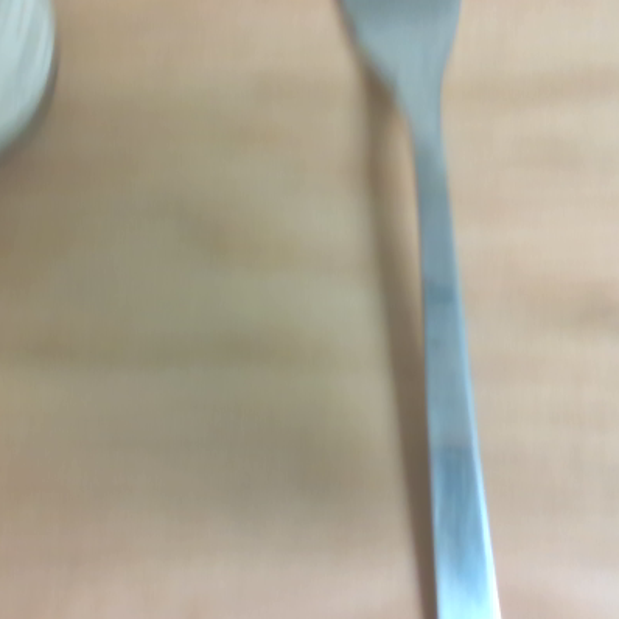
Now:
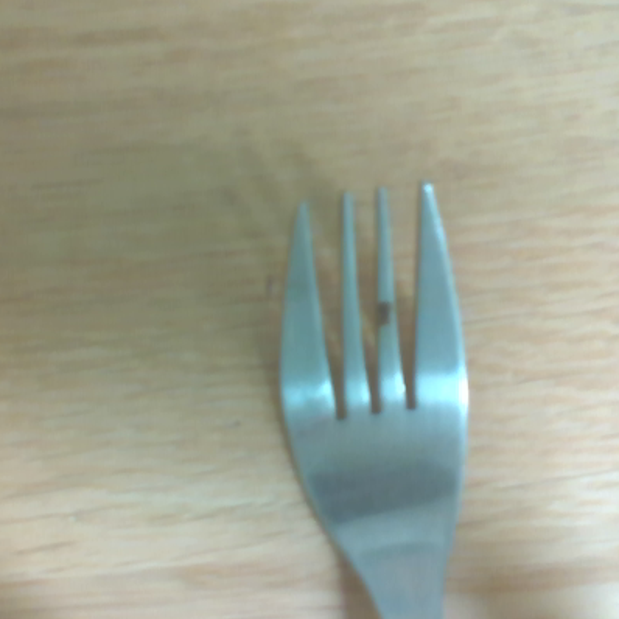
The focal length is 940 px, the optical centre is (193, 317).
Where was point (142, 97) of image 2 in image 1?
out of view
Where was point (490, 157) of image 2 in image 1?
out of view
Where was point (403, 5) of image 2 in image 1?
out of view
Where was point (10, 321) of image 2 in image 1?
out of view
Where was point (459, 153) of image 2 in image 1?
out of view
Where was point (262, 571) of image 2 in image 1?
[312, 79]
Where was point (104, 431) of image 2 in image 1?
out of view
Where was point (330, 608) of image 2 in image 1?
[360, 107]
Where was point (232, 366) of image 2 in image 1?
out of view
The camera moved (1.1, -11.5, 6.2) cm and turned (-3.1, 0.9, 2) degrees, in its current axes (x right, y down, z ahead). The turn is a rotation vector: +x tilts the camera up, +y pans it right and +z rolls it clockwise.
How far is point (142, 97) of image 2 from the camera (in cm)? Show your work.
In image 1: out of view, so can't triangulate
Estimated depth: about 16.2 cm
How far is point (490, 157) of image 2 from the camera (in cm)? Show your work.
In image 1: out of view, so can't triangulate
Estimated depth: about 16.1 cm
